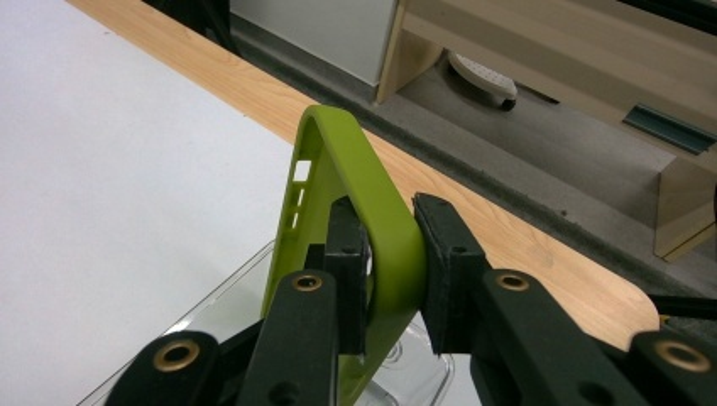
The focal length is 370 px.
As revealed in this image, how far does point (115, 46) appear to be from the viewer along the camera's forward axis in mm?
391

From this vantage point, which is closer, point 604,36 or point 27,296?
point 27,296

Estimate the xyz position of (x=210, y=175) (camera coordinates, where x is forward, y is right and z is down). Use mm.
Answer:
(294, -118, -22)

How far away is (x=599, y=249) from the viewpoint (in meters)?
1.220

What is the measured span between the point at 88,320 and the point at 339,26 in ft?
4.696

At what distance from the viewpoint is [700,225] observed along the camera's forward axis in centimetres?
112.3

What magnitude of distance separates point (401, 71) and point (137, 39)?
4.123 feet

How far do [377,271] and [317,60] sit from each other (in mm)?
1627

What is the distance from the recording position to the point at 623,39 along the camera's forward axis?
0.961 meters

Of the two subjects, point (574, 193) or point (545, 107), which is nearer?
point (574, 193)

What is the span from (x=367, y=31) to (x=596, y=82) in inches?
30.66

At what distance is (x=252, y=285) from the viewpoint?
0.779 ft

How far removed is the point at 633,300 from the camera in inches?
12.13

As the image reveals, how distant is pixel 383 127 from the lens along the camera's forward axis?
4.790 feet

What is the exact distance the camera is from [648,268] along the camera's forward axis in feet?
3.953

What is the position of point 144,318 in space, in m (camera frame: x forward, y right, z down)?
(0.211, -0.123, 0.067)

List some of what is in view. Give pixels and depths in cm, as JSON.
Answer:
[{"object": "case wall", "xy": [372, 229], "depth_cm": 8.7}]

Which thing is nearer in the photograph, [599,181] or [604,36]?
[604,36]
